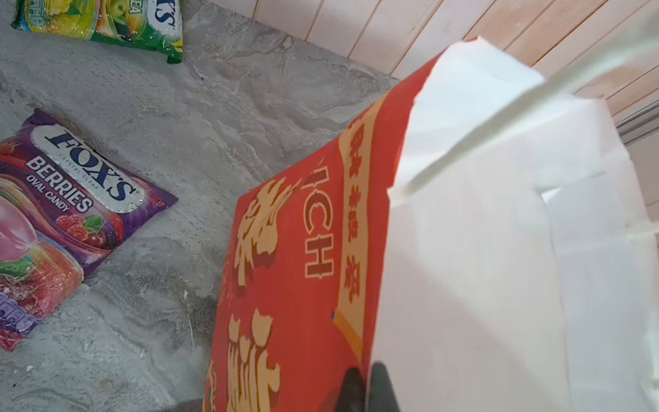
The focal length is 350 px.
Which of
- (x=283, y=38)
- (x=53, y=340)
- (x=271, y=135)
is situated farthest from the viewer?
(x=283, y=38)

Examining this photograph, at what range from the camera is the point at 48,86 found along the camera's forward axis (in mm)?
367

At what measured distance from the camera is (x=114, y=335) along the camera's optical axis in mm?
323

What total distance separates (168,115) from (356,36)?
0.278 meters

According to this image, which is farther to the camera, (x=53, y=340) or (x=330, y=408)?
(x=53, y=340)

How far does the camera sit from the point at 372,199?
9.1 centimetres

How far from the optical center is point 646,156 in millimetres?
614

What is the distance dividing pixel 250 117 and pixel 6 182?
22.4 centimetres

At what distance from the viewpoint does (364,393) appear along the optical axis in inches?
3.28

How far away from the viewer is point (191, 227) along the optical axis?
0.374 meters

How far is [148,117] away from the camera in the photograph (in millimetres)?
394

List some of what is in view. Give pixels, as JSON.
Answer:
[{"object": "paper bag", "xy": [296, 294]}]

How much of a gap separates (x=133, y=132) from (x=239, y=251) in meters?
0.262

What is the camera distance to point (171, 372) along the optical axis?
1.080 feet

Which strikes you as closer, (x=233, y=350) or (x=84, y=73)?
(x=233, y=350)

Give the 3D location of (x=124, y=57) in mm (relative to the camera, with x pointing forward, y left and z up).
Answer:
(406, 224, 154)

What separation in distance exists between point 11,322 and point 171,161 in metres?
0.171

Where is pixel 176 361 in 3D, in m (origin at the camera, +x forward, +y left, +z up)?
(0.333, 0.132, -0.125)
